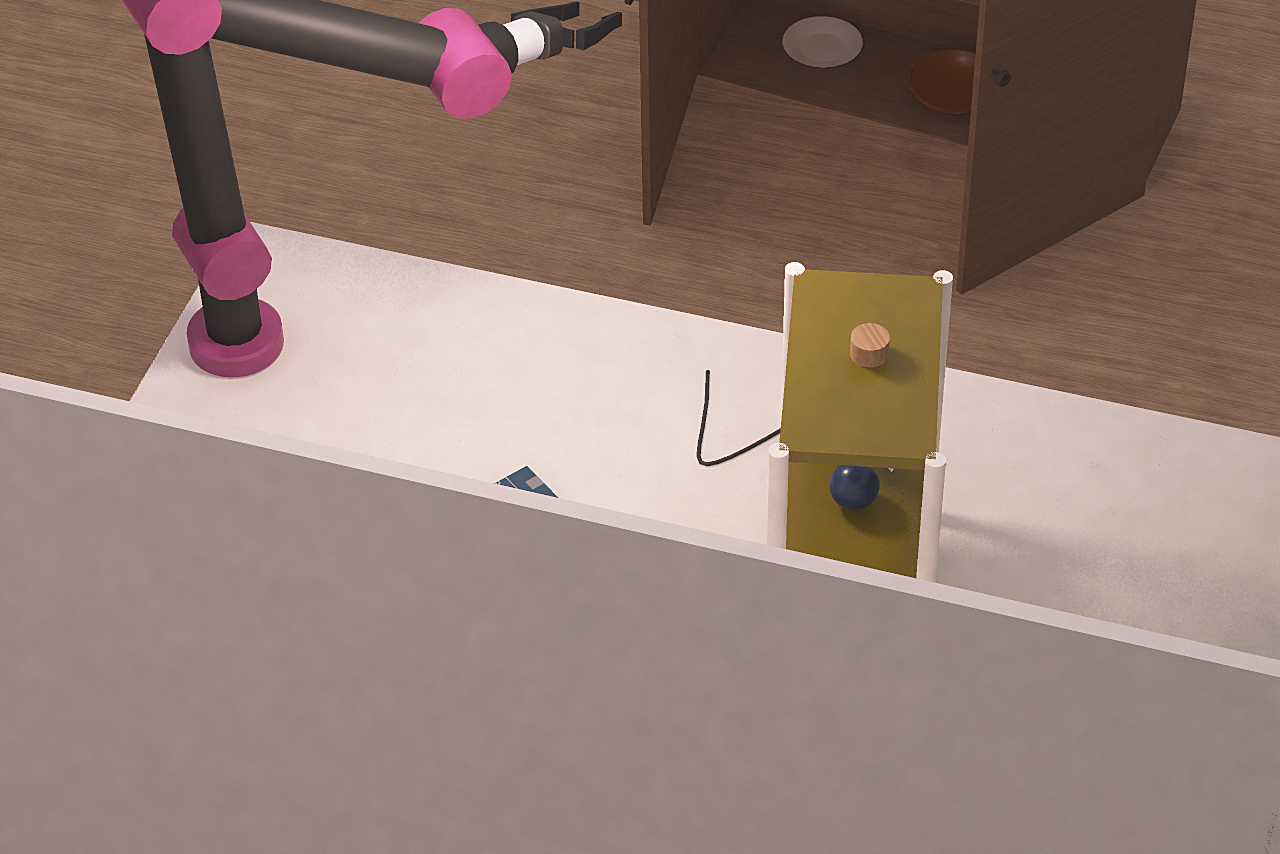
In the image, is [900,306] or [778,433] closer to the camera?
[900,306]

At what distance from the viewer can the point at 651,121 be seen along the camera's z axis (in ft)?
17.104

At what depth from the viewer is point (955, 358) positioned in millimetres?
5131

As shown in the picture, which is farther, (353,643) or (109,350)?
(109,350)

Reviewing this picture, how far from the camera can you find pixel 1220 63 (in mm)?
5646

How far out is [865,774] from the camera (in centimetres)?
314.2

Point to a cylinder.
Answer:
(869,345)

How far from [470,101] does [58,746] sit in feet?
2.944

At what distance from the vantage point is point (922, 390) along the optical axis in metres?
3.348

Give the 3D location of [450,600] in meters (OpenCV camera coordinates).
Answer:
(-0.193, 0.177, 3.150)

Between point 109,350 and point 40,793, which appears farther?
point 109,350

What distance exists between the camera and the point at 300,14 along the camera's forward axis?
11.775 ft

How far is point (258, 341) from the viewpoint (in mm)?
3933

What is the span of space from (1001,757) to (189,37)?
1.265 meters

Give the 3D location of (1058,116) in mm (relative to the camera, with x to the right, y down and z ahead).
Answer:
(688, -510, 5088)

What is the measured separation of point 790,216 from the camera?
537.7cm

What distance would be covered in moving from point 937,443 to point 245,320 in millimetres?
898

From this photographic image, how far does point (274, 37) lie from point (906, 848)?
46.88 inches
